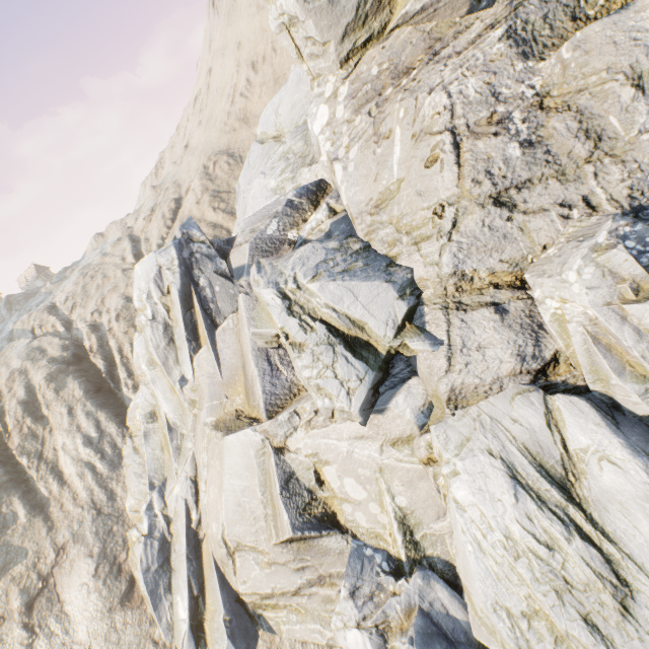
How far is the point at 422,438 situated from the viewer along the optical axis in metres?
9.29

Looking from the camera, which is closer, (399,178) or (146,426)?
(399,178)

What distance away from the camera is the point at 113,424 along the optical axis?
1936 centimetres

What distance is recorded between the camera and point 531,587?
6883mm

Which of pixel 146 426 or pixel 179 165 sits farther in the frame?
pixel 179 165

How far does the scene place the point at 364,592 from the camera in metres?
9.57

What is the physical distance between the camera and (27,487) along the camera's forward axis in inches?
765

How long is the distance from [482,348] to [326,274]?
191 inches

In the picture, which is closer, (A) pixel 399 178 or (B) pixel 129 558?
(A) pixel 399 178

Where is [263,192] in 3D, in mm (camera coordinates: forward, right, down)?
(18141, -3430, -7398)

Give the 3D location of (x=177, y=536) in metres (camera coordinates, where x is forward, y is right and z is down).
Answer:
(14.12, -6.37, 9.24)

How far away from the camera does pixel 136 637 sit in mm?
13266

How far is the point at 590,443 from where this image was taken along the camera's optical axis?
7.02m

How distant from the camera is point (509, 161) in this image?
8.26 metres

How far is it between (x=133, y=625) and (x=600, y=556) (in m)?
17.2

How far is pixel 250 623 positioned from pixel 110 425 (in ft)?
44.4

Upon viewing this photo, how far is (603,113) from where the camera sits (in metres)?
7.46

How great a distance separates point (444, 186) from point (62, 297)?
3934 cm

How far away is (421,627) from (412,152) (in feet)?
42.9

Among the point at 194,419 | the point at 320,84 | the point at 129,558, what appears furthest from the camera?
the point at 129,558

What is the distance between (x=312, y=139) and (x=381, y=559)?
48.5 feet

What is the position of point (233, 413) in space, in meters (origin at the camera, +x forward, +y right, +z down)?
(12.98, -3.63, 3.55)

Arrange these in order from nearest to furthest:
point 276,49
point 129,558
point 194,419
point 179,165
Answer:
1. point 194,419
2. point 129,558
3. point 276,49
4. point 179,165
